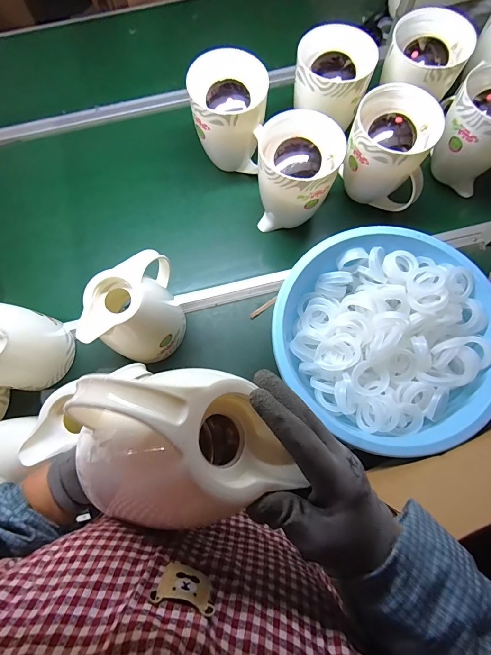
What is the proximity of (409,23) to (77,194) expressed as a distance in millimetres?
774

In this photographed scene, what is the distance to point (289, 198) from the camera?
0.676m

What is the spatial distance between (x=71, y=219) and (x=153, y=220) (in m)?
0.183

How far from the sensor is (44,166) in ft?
2.592

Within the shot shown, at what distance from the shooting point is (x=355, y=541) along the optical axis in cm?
23.9

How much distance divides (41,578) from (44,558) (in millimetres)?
20

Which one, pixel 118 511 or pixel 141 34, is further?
pixel 141 34

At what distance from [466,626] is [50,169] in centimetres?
100.8

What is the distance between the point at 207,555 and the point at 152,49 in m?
1.194

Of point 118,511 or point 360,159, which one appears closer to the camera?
point 118,511

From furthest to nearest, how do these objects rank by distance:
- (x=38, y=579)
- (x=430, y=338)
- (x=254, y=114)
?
(x=254, y=114) > (x=430, y=338) > (x=38, y=579)

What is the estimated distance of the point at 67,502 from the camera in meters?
0.370

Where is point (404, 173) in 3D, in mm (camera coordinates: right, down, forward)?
(304, -294, 639)

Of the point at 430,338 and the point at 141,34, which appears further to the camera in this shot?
the point at 141,34

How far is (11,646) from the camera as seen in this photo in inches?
7.80

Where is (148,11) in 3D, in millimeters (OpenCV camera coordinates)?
(-268, -868, 919)

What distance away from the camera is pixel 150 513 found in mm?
286

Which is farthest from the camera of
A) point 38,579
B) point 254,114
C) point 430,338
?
point 254,114

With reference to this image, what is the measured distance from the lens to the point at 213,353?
68.2 centimetres

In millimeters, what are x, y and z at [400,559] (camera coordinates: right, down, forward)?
(113, 168, 244)

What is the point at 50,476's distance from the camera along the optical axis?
1.220ft

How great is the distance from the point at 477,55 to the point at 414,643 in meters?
0.991

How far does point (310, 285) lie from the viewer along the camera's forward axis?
24.71 inches
